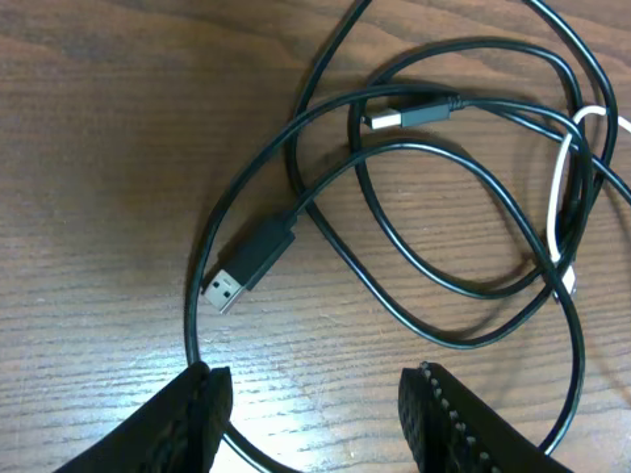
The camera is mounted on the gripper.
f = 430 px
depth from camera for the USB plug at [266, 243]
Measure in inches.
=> Around 6.3 inches.
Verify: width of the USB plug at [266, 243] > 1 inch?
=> No.
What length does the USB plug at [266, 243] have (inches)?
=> Around 1.7 inches.
